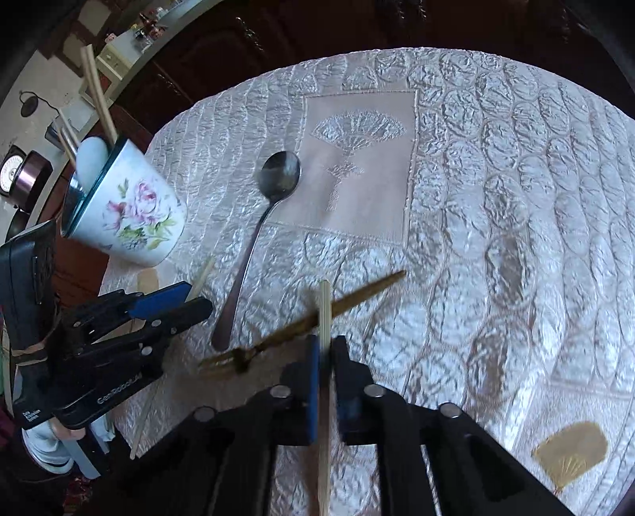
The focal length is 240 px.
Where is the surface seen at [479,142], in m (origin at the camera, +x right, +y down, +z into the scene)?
(0.112, -0.098, 0.125)

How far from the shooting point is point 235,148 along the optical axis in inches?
8.84

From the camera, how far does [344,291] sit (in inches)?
5.38

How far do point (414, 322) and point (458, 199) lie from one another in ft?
0.264

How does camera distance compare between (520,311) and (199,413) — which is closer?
(199,413)

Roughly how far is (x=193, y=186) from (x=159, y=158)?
13.5 centimetres

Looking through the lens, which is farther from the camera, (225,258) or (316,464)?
(225,258)

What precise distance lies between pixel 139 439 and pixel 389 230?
0.294 m

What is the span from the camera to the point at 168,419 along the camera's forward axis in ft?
0.499

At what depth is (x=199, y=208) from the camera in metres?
0.225

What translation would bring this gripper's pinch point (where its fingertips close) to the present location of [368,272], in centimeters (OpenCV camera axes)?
(2.6, -4.2, 0.6)

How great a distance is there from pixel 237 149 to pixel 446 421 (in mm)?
277

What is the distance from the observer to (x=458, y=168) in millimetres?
130

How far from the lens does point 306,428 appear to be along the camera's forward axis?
6.8 cm

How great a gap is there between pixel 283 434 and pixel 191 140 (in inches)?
13.21

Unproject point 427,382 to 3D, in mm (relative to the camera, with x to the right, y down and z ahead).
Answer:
(52, 49, 104)

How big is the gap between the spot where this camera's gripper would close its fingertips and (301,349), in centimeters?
1.2

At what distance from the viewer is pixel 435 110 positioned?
0.444ft

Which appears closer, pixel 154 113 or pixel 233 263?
pixel 233 263

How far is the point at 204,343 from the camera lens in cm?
16.2

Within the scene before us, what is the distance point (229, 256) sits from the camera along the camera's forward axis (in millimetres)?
181

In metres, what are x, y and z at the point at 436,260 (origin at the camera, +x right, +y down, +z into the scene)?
(0.063, -0.011, 0.122)

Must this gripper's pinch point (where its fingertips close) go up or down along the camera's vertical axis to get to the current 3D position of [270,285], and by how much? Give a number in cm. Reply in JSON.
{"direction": "up", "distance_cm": 3.4}

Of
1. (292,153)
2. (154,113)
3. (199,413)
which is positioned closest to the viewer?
(199,413)

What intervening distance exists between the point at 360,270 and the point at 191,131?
11.59 inches

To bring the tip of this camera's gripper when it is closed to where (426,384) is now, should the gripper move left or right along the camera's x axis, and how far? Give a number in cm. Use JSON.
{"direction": "right", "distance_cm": 5.1}

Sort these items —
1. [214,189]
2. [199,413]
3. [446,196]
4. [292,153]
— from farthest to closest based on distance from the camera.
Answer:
[214,189] → [292,153] → [446,196] → [199,413]
